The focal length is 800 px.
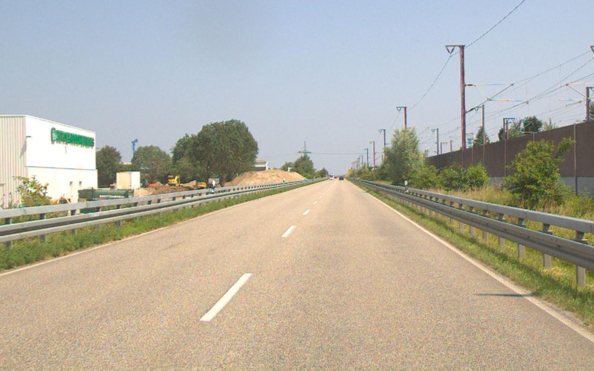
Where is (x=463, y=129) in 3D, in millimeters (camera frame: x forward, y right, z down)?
(66715, 13984, -4467)

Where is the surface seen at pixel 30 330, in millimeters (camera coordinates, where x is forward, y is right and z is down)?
(8259, -2647, 1380)

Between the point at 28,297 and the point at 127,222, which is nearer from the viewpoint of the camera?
the point at 28,297

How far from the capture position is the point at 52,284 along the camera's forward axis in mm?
11924

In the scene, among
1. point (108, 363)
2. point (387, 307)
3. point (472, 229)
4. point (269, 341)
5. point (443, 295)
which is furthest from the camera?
point (472, 229)

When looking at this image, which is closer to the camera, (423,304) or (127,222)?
(423,304)

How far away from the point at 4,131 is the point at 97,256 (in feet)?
187

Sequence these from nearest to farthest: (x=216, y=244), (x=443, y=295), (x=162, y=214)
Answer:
(x=443, y=295) < (x=216, y=244) < (x=162, y=214)

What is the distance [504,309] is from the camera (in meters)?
9.32

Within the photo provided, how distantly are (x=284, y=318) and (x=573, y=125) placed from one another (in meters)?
28.9

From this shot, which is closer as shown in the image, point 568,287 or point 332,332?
point 332,332

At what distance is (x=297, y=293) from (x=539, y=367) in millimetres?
4706

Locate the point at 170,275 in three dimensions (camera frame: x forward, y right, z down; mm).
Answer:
(12576, -1938, 1331)

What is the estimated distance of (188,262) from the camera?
1449 cm

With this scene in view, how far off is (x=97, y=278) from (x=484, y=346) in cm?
698

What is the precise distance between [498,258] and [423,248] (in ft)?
10.2

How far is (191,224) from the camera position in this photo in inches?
1027

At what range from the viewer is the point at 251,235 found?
2099cm

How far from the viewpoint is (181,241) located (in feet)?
64.3

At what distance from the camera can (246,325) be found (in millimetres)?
8324

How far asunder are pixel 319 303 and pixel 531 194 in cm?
1927

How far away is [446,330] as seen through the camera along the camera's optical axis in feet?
26.5

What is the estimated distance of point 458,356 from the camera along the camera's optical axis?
22.5 feet
